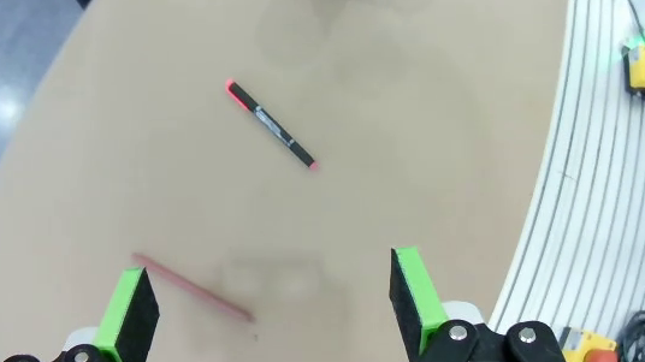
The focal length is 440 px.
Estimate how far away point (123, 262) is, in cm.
44.9
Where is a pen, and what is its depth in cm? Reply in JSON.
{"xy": [241, 96], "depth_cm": 47.7}
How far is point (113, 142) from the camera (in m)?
0.486
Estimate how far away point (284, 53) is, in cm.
49.6
